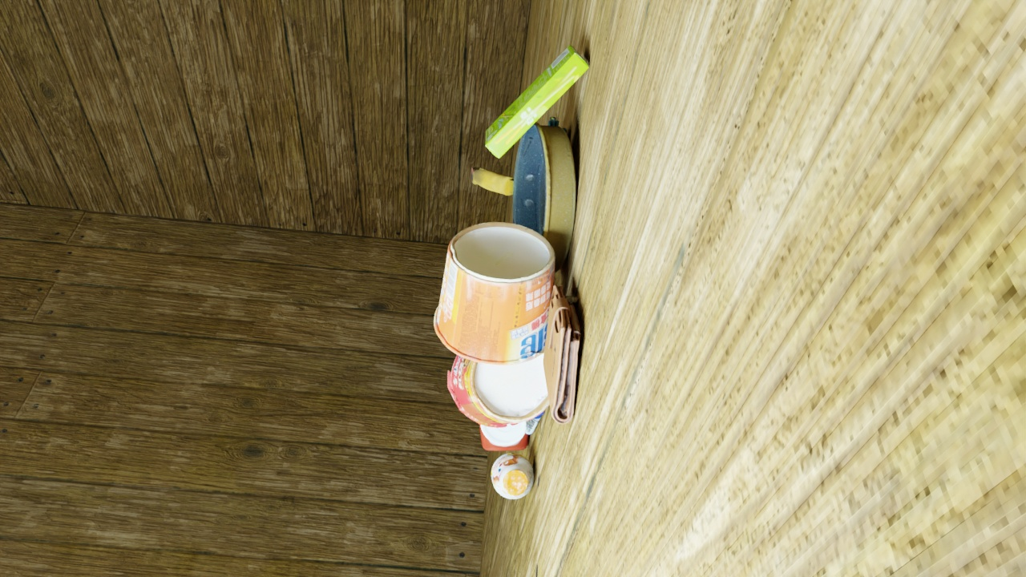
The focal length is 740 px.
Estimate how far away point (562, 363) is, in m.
0.76
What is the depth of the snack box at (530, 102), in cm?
92.3
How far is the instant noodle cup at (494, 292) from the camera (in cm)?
85.9
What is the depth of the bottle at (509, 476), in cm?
107.1
